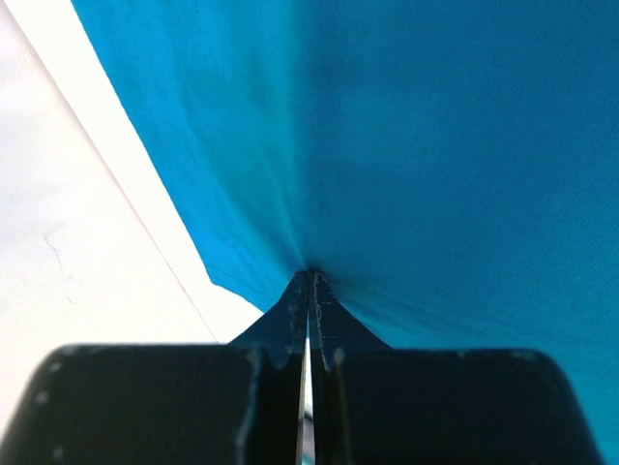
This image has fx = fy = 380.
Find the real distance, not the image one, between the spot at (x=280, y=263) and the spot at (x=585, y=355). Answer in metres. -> 0.112 m.
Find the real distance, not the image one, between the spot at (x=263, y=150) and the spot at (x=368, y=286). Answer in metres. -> 0.061 m.
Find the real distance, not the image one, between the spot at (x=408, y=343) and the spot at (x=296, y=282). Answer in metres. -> 0.054 m.
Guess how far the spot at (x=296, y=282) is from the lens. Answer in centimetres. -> 12.8 cm.
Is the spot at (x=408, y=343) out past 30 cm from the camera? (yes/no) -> No.
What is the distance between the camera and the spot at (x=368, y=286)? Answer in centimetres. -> 14.0 cm.
